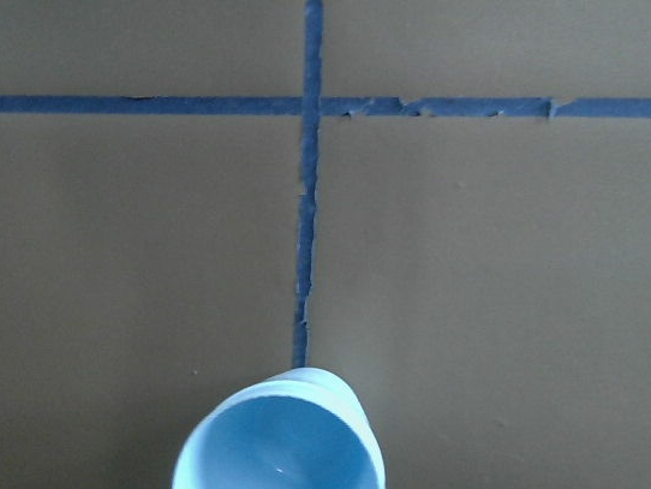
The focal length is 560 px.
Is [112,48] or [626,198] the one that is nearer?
[626,198]

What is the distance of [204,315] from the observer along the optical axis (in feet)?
1.003

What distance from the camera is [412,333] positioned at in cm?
29.5

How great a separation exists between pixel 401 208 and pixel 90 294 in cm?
17.9

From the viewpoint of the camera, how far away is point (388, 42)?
0.981ft

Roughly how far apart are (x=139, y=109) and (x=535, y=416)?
0.270 meters

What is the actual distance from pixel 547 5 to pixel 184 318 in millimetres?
256

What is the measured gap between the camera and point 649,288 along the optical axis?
0.933 ft

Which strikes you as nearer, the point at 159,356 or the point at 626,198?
the point at 626,198

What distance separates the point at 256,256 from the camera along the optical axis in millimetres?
304

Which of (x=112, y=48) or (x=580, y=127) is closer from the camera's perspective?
(x=580, y=127)

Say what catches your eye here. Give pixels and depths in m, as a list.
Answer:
- cups (279, 482): 0.276 m

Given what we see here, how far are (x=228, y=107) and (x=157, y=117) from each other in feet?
0.132

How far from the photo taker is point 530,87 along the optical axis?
292 mm

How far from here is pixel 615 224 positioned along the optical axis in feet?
0.940

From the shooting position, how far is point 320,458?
0.933 feet

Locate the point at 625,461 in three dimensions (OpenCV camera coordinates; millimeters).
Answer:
(156, 113, 284)

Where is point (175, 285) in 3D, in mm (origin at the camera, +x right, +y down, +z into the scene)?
(-83, 23, 308)
